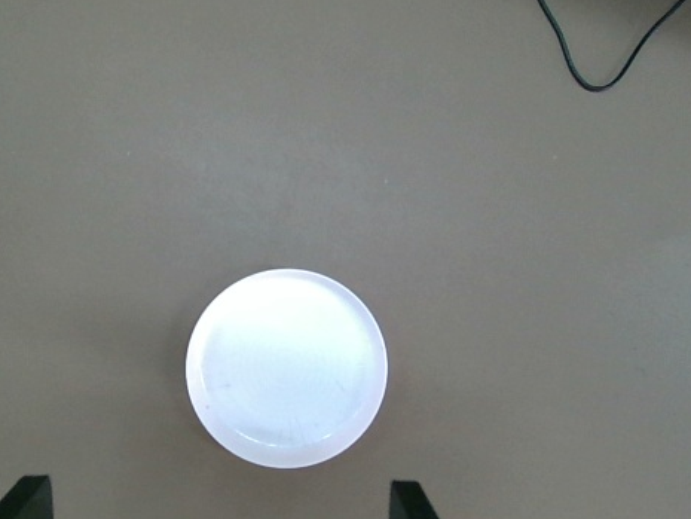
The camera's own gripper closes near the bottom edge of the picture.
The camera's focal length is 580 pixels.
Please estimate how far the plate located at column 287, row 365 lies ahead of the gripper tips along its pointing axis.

About 0.371 meters.

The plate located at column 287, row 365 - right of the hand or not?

Yes.

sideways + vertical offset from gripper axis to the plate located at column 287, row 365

Right 0.036 meters, then down 0.059 meters.

